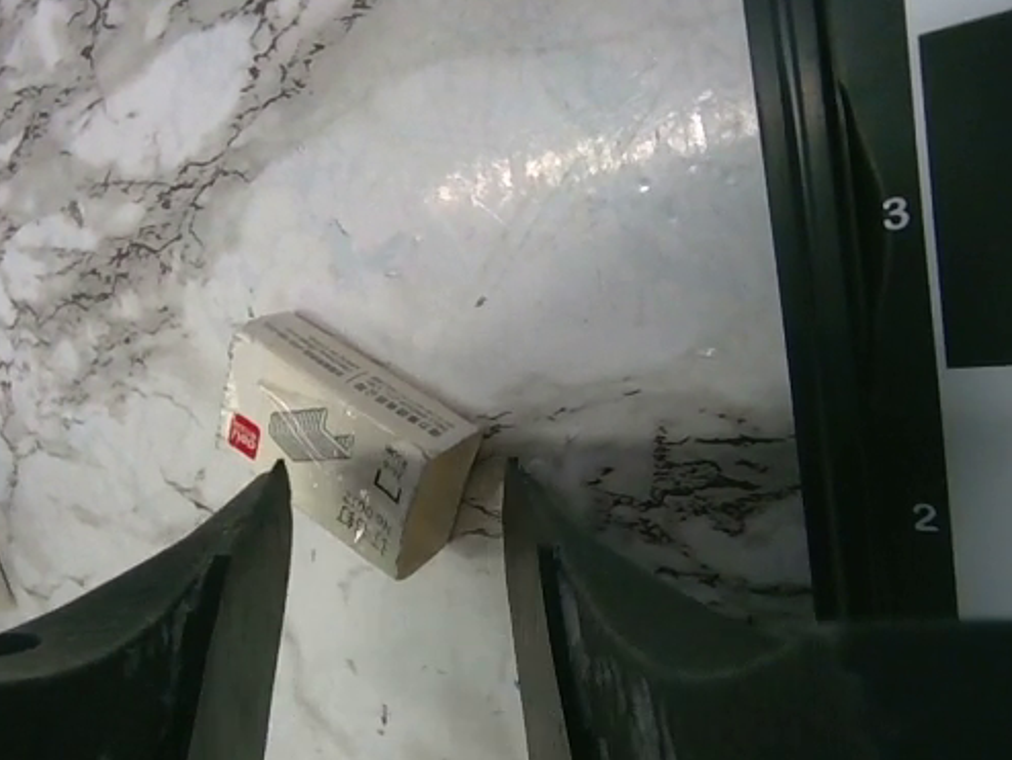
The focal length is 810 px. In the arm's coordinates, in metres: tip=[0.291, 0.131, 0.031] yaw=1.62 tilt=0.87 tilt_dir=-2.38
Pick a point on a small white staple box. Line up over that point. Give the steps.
Small white staple box: pixel (375, 453)
Spot straight below the gripper: (398, 493)
Error right in the picture ≈ -0.006 m
Error up in the picture ≈ 0.006 m
Picture right, in the arm's axes = (cos(yaw), sin(yaw)) = (cos(1.62), sin(1.62)) = (-0.049, 0.999)
Picture up, in the arm's axes = (-sin(yaw), cos(yaw)) = (-0.999, -0.049)
Move = error right × picture right + error up × picture up = -0.006 × (-0.049, 0.999) + 0.006 × (-0.999, -0.049) = (-0.006, -0.006) m
Target = tip + move = (0.291, 0.131) + (-0.006, -0.006) = (0.285, 0.125) m
Length of the move = √((-0.006)² + (-0.006)²) = 0.008 m
Lined up already (within 0.02 m)? 0.008 < 0.02, so yes
